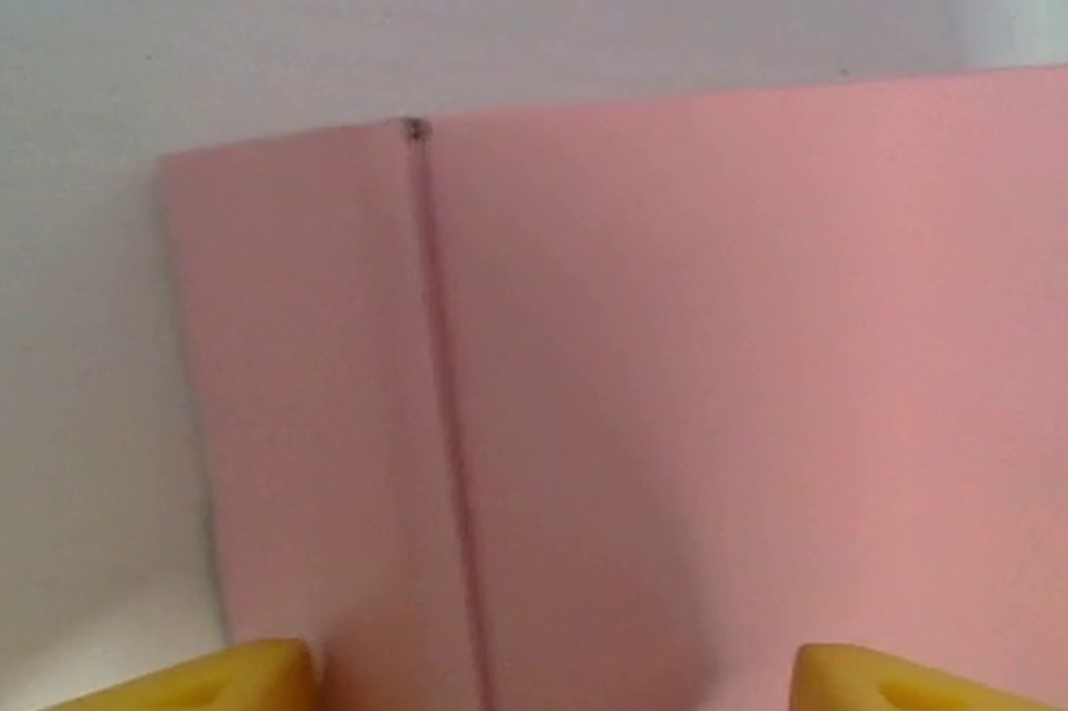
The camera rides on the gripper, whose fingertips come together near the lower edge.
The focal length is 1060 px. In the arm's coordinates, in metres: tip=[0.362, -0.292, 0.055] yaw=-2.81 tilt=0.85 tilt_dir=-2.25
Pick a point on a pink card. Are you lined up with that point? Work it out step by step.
Pink card: at (620, 401)
Where the gripper would land, going straight down: (574, 693)
Offset right in the image: about 0.004 m
Offset up in the image: about 0.026 m
Image right, in the arm's axes = (cos(yaw), sin(yaw)) = (cos(-2.81), sin(-2.81)) = (-0.946, -0.326)
Image up, in the arm's axes = (-sin(yaw), cos(yaw)) = (0.326, -0.946)
Move = offset right * image right + offset up * image up = 0.004 * (-0.946, -0.326) + 0.026 * (0.326, -0.946) = (0.005, -0.026) m
Target = tip + move = (0.362, -0.292) + (0.005, -0.026) = (0.367, -0.318) m
Distance to move = sqrt(0.005^2 + (-0.026)^2) = 0.026 m
Lined up (within 0.02 m)? 0.026 >= 0.02, so no
